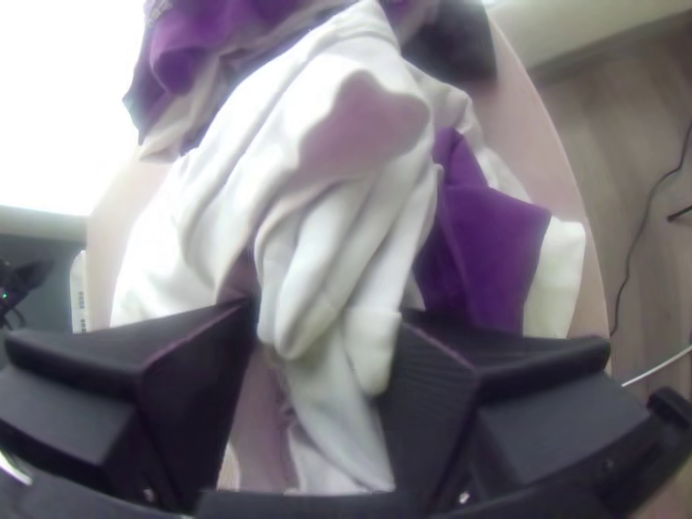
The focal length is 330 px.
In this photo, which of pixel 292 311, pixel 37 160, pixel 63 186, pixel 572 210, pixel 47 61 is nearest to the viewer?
pixel 292 311

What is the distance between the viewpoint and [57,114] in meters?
0.524

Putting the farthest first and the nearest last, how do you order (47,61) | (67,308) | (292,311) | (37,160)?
1. (67,308)
2. (37,160)
3. (47,61)
4. (292,311)

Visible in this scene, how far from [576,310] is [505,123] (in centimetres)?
11.8

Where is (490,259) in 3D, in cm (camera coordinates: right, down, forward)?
(5.2, 0.1, 11.0)

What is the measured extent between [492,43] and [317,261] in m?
0.201

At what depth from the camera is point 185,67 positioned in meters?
0.160

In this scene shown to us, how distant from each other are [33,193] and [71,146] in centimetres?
44.6

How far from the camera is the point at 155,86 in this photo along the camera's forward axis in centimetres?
20.6

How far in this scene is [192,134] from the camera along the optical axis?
0.237m

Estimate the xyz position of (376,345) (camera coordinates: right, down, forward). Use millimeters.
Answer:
(8, 21, 79)

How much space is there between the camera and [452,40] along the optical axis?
170 millimetres

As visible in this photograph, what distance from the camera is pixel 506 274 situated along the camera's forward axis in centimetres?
11.1

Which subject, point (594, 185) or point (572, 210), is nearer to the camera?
point (572, 210)

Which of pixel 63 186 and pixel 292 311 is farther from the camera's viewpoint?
pixel 63 186

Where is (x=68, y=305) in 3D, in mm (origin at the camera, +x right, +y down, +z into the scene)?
(-1352, 279, 1202)

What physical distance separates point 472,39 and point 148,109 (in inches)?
10.41

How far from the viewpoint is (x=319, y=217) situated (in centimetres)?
7.9

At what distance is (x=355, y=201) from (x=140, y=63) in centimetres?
24.4

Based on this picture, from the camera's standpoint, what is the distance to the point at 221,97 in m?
0.207

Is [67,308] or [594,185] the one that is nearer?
[594,185]

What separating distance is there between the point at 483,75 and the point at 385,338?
0.185m

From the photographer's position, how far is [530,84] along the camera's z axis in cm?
16.3
